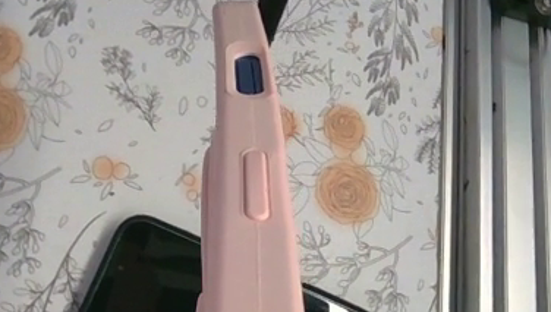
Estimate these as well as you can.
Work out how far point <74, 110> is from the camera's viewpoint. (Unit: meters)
0.339 meters.
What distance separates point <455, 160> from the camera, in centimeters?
40.6 centimeters.
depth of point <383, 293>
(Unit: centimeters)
36.1 centimeters.
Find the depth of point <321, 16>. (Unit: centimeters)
41.0 centimeters.
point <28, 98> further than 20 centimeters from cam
Yes.
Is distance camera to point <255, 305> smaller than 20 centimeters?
Yes.
